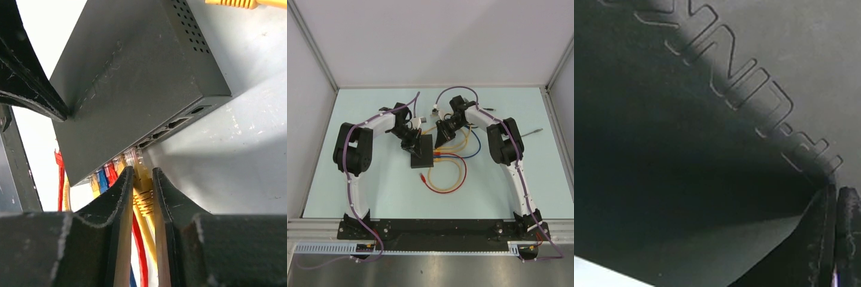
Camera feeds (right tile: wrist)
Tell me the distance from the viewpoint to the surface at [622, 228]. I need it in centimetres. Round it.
Approximately 12 centimetres
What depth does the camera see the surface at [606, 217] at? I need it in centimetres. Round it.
Approximately 12 centimetres
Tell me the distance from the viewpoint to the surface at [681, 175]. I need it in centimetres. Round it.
Approximately 12 centimetres
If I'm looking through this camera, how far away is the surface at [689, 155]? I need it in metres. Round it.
Approximately 0.12 metres
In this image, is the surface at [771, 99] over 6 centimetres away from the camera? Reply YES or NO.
YES
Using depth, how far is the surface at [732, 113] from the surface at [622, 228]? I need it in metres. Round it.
Approximately 0.03 metres
